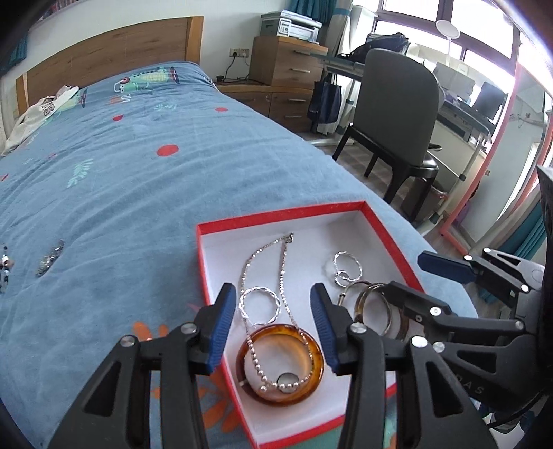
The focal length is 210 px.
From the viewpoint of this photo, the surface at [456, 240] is 106.7 centimeters away.
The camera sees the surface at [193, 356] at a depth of 6.5 centimeters.
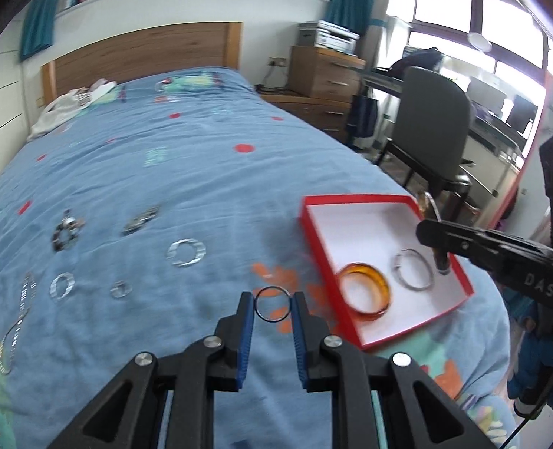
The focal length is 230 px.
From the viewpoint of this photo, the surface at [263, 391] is 16.0 centimeters away.
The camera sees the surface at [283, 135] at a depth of 58.7 centimeters.
